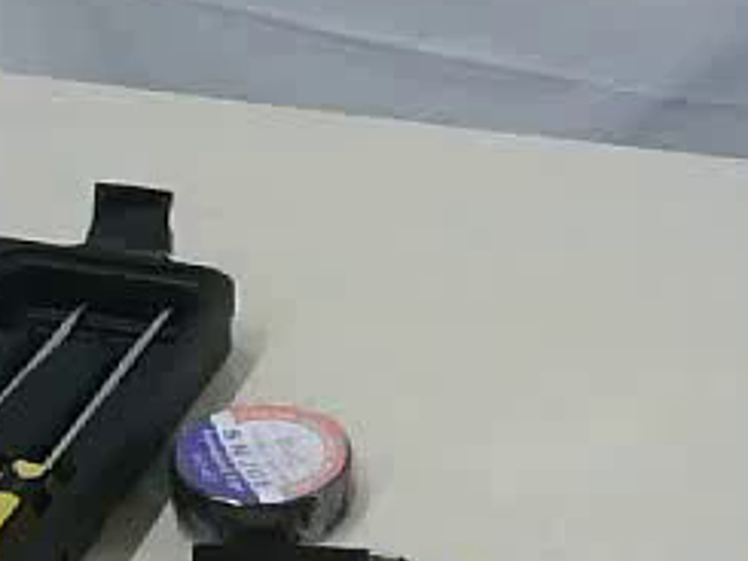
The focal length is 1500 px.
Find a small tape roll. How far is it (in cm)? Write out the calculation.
Position in the image: (264, 471)
Edge pixels: (175, 474), (352, 474)
Size in pixels = 352 - 175 = 177 px
Real size ~ 5.0 cm
Depth = focal length * real size / size in pixels = 1500 * 5.0 / 177 = 42.4 cm
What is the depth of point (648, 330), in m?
0.533
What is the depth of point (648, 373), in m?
0.509
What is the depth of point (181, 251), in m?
0.574
